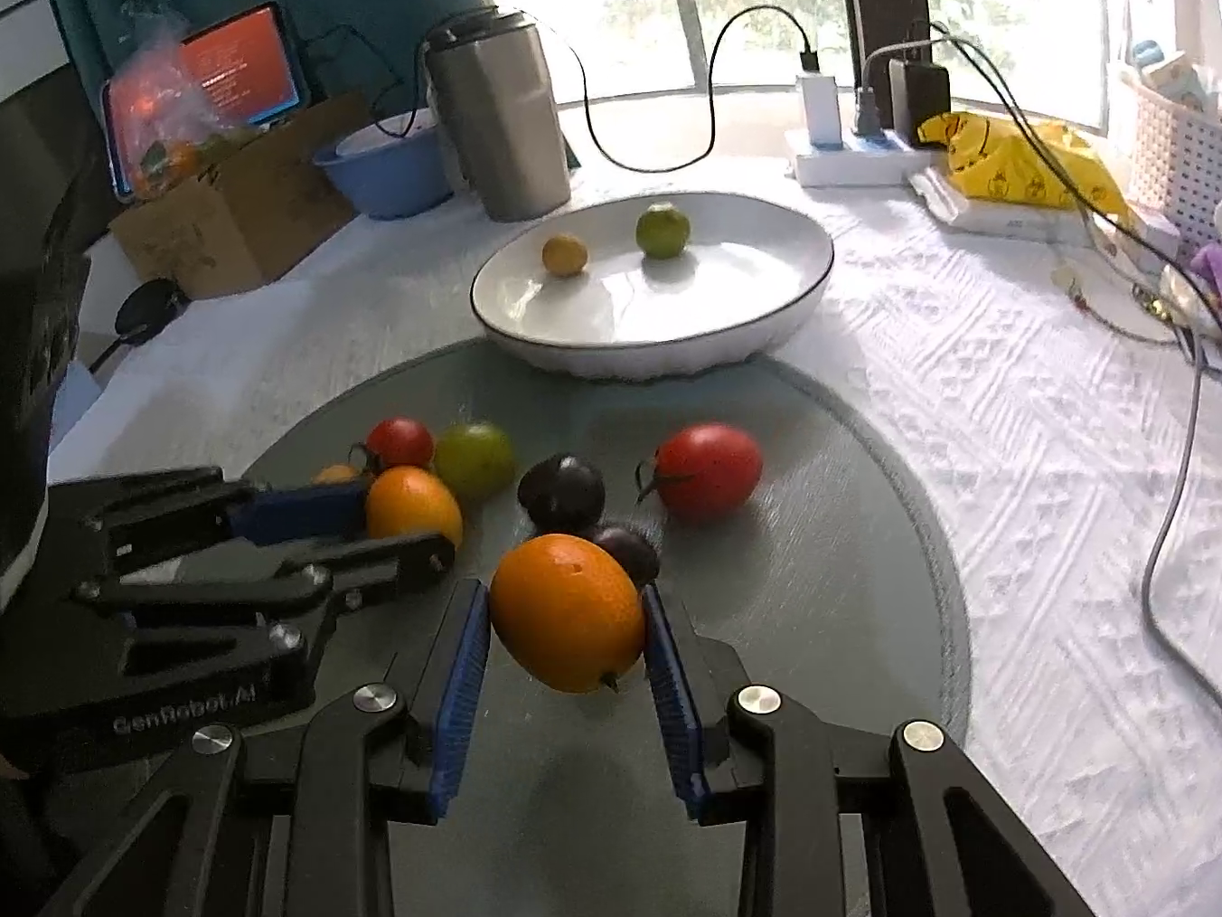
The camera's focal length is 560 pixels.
1. Does the red fruit at (x=709, y=466) measure less than 60 millimetres from side to side? Write 1 for yes and 0 for no.
1
2. What distance separates the white plate at (x=754, y=266) from the green fruit at (x=663, y=230)? (Unit: millimetres) Roughly is fine. Spell it out.
fifty-three millimetres
3. What distance is the yellow bag from the camera at? (Unit: millimetres) Roughly is fine. Spell it out.
two hundred twenty-four millimetres
4. Given the white plate at (x=754, y=266) and the red fruit at (x=709, y=466), return the one farther from the camera.
the white plate
5. How far do you reckon the red fruit at (x=709, y=466) is from the yellow bag at (x=990, y=160)? (Unit: millimetres) Roughly is fine. Spell it out.
two hundred eighty-one millimetres
6. Can you tell how far the green fruit at (x=663, y=230) is from the camera? (Unit: millimetres) Roughly is fine. Spell it out.
two hundred eighty-four millimetres
